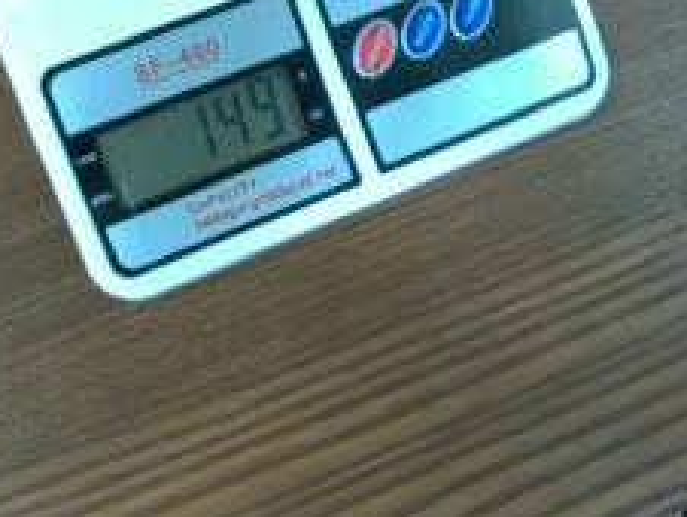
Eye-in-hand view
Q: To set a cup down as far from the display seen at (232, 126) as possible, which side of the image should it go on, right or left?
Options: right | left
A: right
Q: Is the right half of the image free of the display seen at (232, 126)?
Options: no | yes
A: yes
